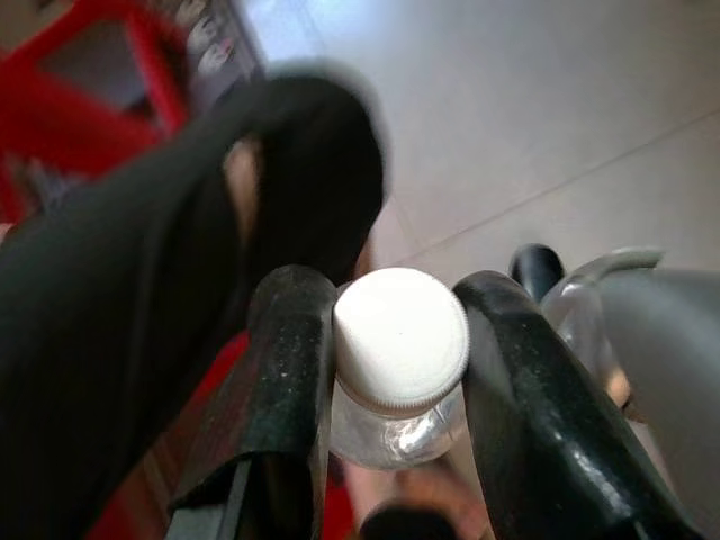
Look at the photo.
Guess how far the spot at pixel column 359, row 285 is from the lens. 3.5 inches
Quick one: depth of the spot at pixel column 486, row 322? 3.0 inches
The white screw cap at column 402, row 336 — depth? 3.3 inches
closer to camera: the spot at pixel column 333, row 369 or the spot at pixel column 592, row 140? the spot at pixel column 333, row 369
